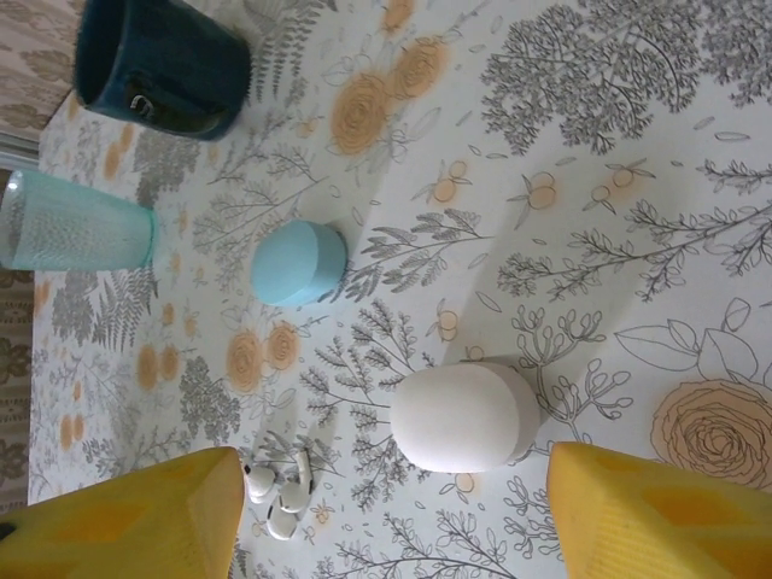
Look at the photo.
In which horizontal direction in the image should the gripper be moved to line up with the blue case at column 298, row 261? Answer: Left
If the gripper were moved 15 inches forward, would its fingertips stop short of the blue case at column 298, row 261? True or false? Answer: False
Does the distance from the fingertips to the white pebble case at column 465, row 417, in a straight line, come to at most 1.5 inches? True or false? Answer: False
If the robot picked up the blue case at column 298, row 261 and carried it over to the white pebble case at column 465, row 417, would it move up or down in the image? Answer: Down
